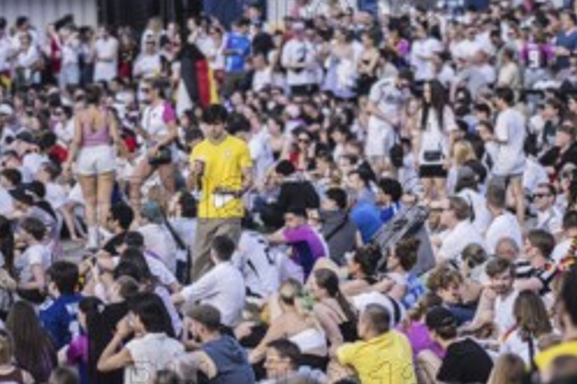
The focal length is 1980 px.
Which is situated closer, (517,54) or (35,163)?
(35,163)

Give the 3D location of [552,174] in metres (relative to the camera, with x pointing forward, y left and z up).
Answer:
(18.73, -2.51, 0.17)

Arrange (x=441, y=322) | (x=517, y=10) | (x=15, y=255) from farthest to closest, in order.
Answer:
(x=517, y=10), (x=15, y=255), (x=441, y=322)

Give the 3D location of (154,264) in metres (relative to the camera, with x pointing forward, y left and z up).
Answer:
(13.81, 0.94, -0.51)

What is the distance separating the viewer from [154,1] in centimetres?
3174

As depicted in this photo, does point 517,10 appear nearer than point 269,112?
No

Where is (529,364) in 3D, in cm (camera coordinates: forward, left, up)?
(985, -121, -86)

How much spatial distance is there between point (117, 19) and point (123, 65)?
2.70 m

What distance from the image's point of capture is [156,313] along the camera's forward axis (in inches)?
436

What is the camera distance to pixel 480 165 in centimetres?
1918

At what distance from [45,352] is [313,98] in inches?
583

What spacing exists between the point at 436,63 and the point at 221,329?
15446 mm

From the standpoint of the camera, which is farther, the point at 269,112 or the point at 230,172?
the point at 269,112

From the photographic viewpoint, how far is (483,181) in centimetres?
1925

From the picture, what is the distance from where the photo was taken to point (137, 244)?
14.0m

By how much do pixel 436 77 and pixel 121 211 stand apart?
11859mm

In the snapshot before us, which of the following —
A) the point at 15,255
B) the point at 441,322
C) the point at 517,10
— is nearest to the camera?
the point at 441,322

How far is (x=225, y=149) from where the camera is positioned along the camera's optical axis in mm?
17032

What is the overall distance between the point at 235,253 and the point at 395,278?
1853mm

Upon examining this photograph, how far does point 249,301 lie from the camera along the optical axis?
1542cm

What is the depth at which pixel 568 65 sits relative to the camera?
87.4ft

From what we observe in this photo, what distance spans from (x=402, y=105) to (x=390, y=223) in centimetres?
730

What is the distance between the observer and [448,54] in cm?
2705
